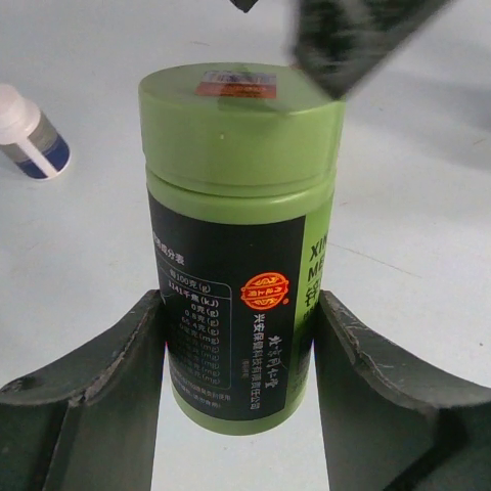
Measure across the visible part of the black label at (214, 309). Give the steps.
Actual size ≈ 3.7 cm
Edges: (165, 306), (295, 314)
Size in the image = √((295 − 165)² + (314 − 306)²) = 130 px
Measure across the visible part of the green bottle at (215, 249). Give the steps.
Actual size ≈ 4.4 cm
Edges: (155, 249), (324, 249)
Size in the image = 324 − 155 = 169 px
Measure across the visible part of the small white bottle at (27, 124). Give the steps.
Actual size ≈ 4.9 cm
Edges: (2, 150), (41, 111)
Size in the image = √((41 − 2)² + (150 − 111)²) = 55 px
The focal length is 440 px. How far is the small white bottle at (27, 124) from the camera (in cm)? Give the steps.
Depth = focal length × actual size / size in the image = 440 × 4.9 / 55 = 39.2 cm
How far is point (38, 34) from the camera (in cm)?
53.3
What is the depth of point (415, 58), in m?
0.451
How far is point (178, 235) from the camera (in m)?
0.107
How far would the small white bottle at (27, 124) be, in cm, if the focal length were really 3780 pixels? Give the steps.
Depth = focal length × actual size / size in the image = 3780 × 4.9 / 55 = 336.8 cm
